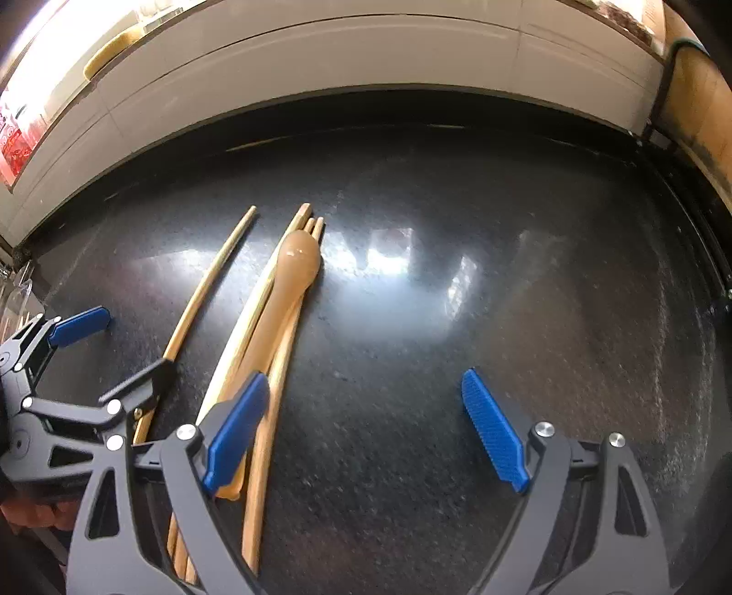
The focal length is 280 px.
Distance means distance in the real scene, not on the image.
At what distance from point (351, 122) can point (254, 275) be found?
179 mm

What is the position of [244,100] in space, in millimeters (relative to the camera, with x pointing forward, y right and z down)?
(209, -124, -201)

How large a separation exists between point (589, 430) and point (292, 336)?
16.4cm

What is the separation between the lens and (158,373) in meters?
0.117

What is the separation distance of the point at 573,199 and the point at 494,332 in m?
0.154

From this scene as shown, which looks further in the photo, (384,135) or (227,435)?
(384,135)

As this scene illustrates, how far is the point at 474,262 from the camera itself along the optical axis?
152mm

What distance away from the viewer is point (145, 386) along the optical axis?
106mm

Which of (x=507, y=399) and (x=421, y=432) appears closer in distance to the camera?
(x=507, y=399)

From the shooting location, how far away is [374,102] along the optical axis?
21.3 centimetres

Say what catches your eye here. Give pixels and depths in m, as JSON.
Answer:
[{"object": "wooden spoon", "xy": [293, 275], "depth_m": 0.138}]

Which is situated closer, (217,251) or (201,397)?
(201,397)

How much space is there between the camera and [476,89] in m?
0.198

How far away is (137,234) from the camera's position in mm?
197

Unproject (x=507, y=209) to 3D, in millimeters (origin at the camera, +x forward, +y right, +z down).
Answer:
(171, 97, -63)

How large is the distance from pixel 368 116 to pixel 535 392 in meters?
0.259

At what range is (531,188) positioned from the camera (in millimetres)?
182

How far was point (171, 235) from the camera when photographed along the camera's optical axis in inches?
7.38
